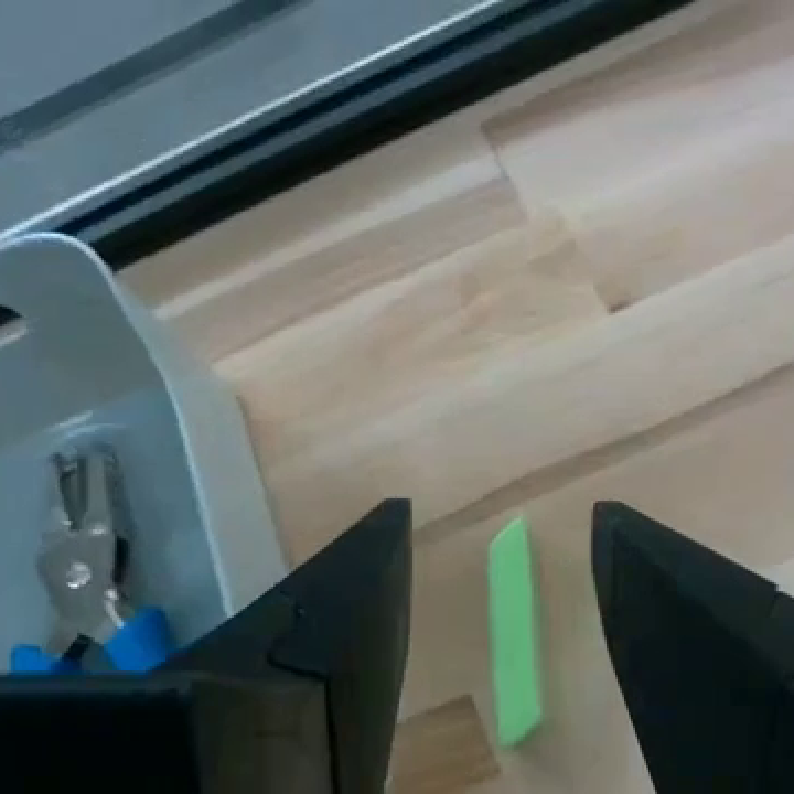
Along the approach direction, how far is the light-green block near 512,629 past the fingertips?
Around 6.5 cm forward.
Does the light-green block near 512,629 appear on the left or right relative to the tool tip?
I'd say right.
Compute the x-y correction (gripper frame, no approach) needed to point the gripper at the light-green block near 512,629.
Move the gripper 1.0 cm right and 6.8 cm down.
